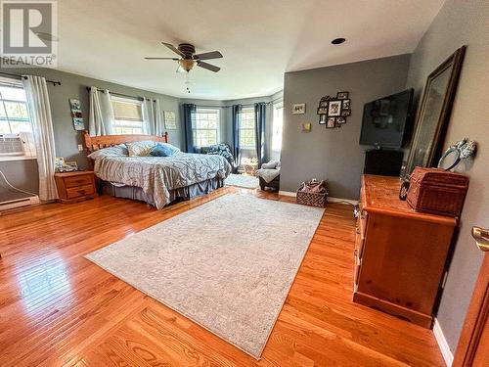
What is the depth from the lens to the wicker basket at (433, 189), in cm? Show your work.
Edge pixels: (408, 186), (466, 195)
Actual size parallel to the image plane ≈ 33.5 cm
Size in the image = √((466 - 408)² + (195 - 186)²) = 59 px
Focal length ≈ 200 px
Distance from the camera = focal length · actual size / size in the image = 200 · 33.5 / 59 = 113.6 cm
